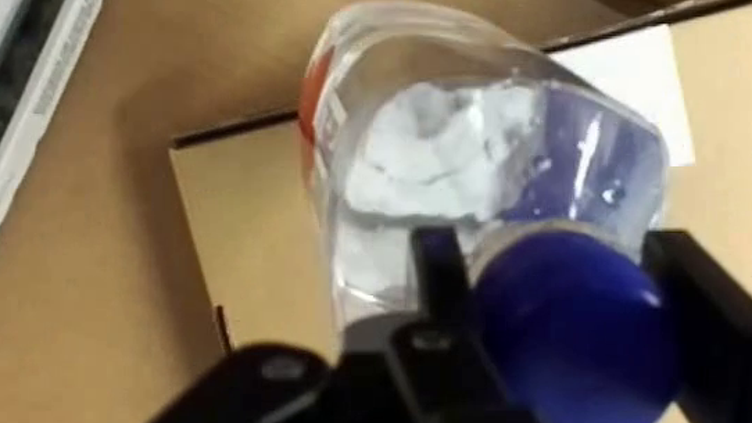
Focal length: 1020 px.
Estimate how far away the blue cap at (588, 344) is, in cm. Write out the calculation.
Physical size ≈ 3.4 cm
Opposite edges: (504, 250), (655, 420)
Size in the image = √((655 - 504)² + (420 - 250)²) = 227 px
Depth = focal length × physical size / size in the image = 1020 × 3.4 / 227 = 15.3 cm
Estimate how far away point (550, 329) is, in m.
0.151
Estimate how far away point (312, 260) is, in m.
0.359
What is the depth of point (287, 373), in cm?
11.7
